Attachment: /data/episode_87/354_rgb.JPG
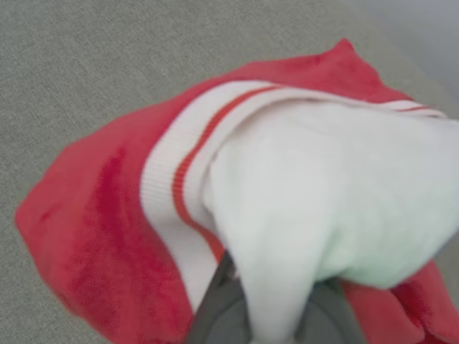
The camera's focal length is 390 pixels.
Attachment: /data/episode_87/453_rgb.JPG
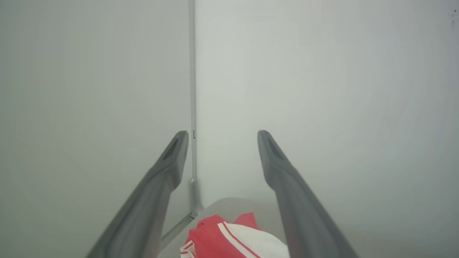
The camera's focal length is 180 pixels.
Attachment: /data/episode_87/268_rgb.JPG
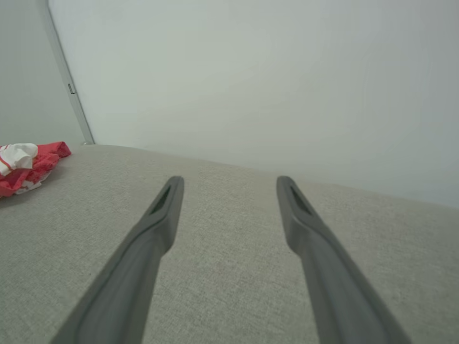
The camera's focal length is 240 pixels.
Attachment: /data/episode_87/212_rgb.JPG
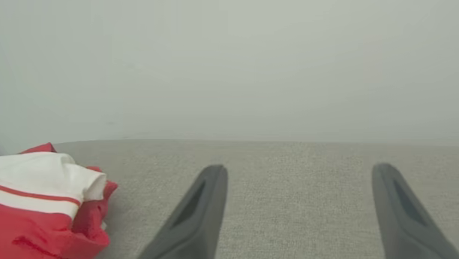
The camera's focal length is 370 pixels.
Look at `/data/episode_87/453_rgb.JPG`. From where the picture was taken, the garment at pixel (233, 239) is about 0.291 m away.
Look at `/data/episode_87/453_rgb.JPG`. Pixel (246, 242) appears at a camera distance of 0.282 m.
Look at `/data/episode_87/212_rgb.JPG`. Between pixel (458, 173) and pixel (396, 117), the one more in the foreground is pixel (458, 173).
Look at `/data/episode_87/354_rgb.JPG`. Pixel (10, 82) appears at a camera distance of 0.275 m.
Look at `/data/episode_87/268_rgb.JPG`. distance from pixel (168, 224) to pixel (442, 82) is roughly 0.513 m
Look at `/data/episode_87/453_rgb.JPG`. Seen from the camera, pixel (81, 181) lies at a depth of 0.423 m.
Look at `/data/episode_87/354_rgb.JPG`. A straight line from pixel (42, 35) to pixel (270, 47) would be 0.164 m long.
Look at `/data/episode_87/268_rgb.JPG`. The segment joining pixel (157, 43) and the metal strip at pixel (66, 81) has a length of 0.454 m.
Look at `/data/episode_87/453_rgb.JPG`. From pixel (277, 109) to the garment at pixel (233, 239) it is 0.444 m.
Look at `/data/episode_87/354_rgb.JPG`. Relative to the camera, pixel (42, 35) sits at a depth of 0.295 m.
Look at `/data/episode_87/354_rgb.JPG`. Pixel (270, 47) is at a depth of 0.299 m.
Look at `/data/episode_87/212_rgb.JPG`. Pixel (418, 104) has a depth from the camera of 0.605 m.
